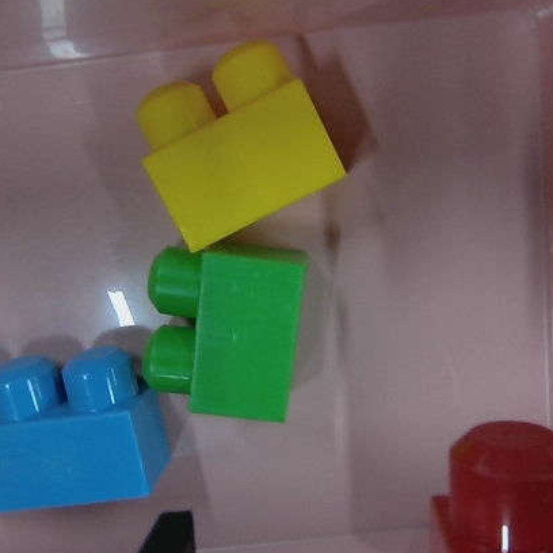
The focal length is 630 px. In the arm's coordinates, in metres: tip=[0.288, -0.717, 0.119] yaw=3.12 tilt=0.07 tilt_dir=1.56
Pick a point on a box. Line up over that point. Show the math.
Box: pixel (506, 244)
Going straight down, the gripper lands at: (365, 387)
Offset right in the picture ≈ 0.058 m
Offset up in the picture ≈ 0.060 m
Picture right, in the arm's axes = (cos(yaw), sin(yaw)) = (cos(3.12), sin(3.12)) = (-1.000, 0.022)
Picture up, in the arm's axes = (-sin(yaw), cos(yaw)) = (-0.022, -1.000)
Move = offset right × picture right + offset up × picture up = 0.058 × (-1.000, 0.022) + 0.060 × (-0.022, -1.000) = (-0.059, -0.059) m
Goal = tip + move = (0.288, -0.717) + (-0.059, -0.059) = (0.229, -0.776) m
Distance to move = √((-0.059)² + (-0.059)²) = 0.083 m
Lined up already (within 0.02 m)? 0.083 ≥ 0.02, so no
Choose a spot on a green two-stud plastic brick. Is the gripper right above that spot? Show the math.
Green two-stud plastic brick: pixel (229, 362)
Going straight down, the gripper lands at: (365, 387)
Offset right in the picture ≈ -0.051 m
Offset up in the picture ≈ 0.022 m
Picture right, in the arm's axes = (cos(yaw), sin(yaw)) = (cos(3.12), sin(3.12)) = (-1.000, 0.022)
Picture up, in the arm's axes = (-sin(yaw), cos(yaw)) = (-0.022, -1.000)
Move = offset right × picture right + offset up × picture up = -0.051 × (-1.000, 0.022) + 0.022 × (-0.022, -1.000) = (0.051, -0.023) m
Goal = tip + move = (0.288, -0.717) + (0.051, -0.023) = (0.339, -0.740) m
Distance to move = √(0.051² + (-0.023)²) = 0.056 m
Lined up (within 0.02 m)? 0.056 ≥ 0.02, so no
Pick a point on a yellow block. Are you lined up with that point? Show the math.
Yellow block: pixel (222, 172)
Going straight down, the gripper lands at: (365, 387)
Offset right in the picture ≈ -0.050 m
Offset up in the picture ≈ 0.090 m
Picture right, in the arm's axes = (cos(yaw), sin(yaw)) = (cos(3.12), sin(3.12)) = (-1.000, 0.022)
Picture up, in the arm's axes = (-sin(yaw), cos(yaw)) = (-0.022, -1.000)
Move = offset right × picture right + offset up × picture up = -0.050 × (-1.000, 0.022) + 0.090 × (-0.022, -1.000) = (0.048, -0.091) m
Goal = tip + move = (0.288, -0.717) + (0.048, -0.091) = (0.336, -0.808) m
Distance to move = √(0.048² + (-0.091)²) = 0.103 m
Lined up (within 0.02 m)? 0.103 ≥ 0.02, so no
